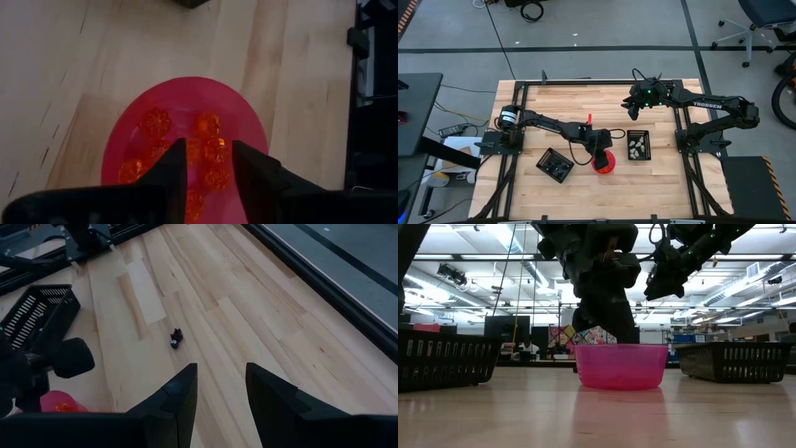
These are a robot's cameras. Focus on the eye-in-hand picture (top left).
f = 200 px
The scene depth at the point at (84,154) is 13.8 centimetres.
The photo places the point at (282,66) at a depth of 23.3 centimetres.
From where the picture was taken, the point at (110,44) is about 14.9 centimetres away.
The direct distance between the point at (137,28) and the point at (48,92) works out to 7.9 centimetres.
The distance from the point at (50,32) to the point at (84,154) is 8.5 centimetres.
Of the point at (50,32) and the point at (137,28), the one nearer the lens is the point at (50,32).
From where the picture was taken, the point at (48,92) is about 13.1 centimetres away.
